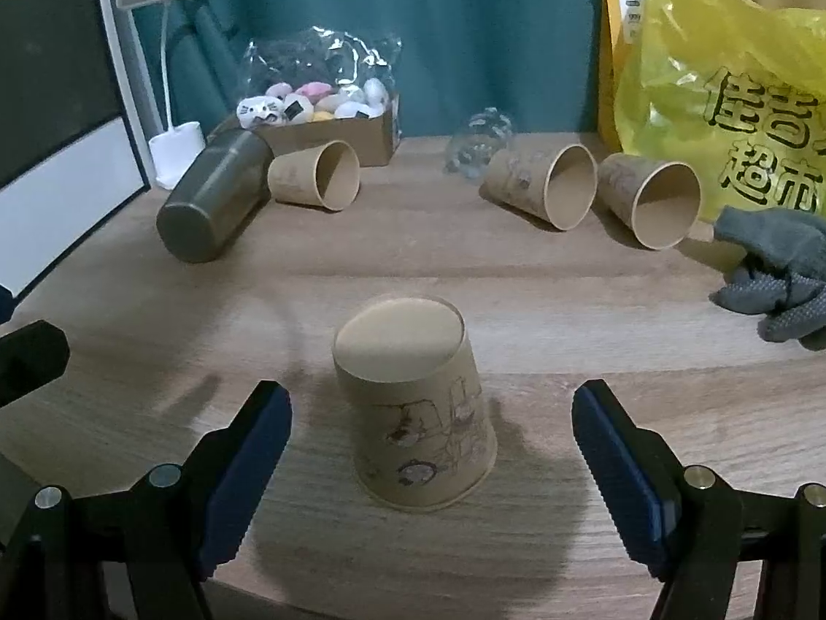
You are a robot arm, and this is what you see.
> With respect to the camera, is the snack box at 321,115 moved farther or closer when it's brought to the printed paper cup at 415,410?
Closer.
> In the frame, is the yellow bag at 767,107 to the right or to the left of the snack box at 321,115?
Right.
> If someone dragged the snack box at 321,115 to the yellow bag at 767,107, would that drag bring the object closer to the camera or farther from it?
Closer.
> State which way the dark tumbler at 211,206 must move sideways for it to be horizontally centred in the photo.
Right.
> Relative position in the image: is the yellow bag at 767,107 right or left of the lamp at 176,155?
Right.
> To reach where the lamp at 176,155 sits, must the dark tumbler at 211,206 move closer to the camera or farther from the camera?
Farther.
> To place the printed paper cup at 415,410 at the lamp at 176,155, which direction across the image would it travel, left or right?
Left.
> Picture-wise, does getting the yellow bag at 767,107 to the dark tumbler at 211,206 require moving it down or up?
Down.
